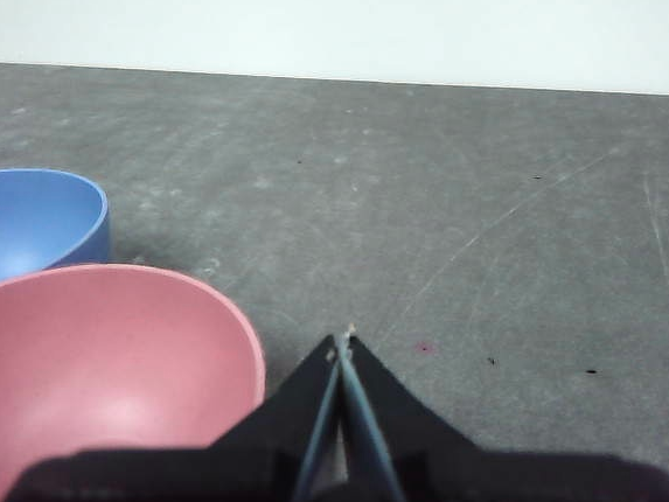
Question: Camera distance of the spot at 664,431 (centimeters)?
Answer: 25.9cm

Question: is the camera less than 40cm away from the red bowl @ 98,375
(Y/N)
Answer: Y

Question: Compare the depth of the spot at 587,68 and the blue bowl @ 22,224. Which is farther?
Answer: The spot at 587,68

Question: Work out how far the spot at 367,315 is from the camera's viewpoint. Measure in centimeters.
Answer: 33.1cm

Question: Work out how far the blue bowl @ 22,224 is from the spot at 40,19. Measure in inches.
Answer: 24.1in

